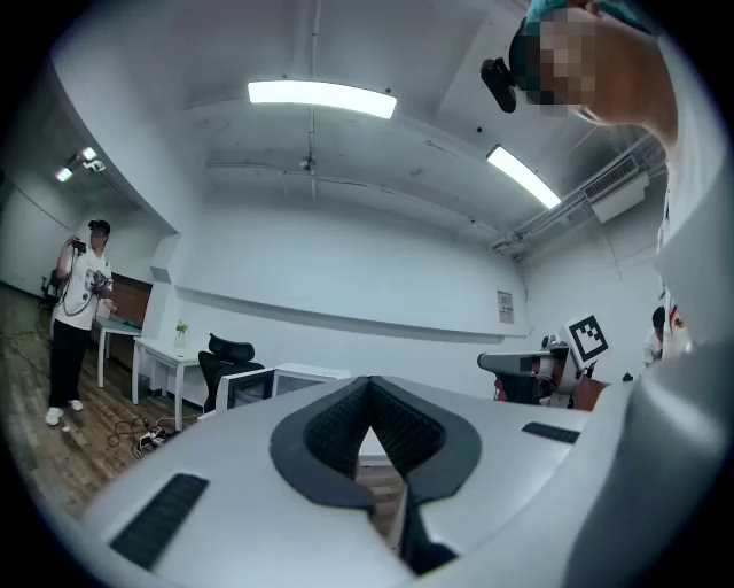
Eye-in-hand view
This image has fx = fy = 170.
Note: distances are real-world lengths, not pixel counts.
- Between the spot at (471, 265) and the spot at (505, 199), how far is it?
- 116 cm
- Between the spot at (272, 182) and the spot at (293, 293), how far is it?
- 165 cm
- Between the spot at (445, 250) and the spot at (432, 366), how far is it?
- 170 cm
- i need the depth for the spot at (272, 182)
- 202 cm
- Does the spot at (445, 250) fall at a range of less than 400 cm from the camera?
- yep
